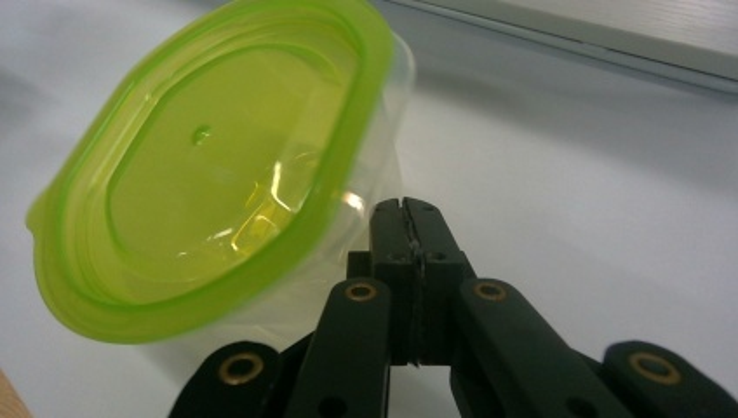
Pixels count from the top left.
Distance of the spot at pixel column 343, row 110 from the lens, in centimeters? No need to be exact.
17
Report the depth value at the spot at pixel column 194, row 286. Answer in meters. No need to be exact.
0.15
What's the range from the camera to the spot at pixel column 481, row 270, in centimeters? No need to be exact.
13
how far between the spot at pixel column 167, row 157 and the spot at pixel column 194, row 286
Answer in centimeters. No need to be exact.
7
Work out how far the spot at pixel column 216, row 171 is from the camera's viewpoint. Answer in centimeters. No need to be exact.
18
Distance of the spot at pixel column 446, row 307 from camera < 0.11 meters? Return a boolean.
true
